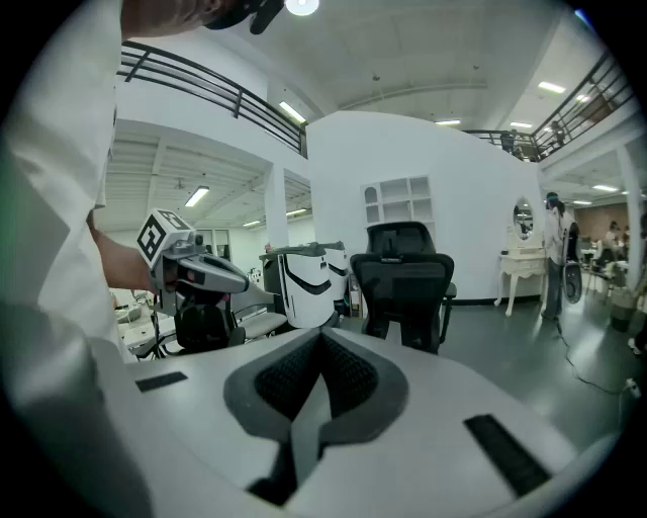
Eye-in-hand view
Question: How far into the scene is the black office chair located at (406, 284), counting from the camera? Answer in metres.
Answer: That's 0.675 m.

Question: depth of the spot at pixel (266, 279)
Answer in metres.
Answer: 1.623 m.

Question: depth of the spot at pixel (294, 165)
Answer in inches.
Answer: I'd estimate 95.8 in.

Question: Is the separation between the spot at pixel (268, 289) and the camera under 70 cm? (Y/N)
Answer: N

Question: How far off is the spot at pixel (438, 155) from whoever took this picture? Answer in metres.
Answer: The camera is 1.634 m from the spot at pixel (438, 155).

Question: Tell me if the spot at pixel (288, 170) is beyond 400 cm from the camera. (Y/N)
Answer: N

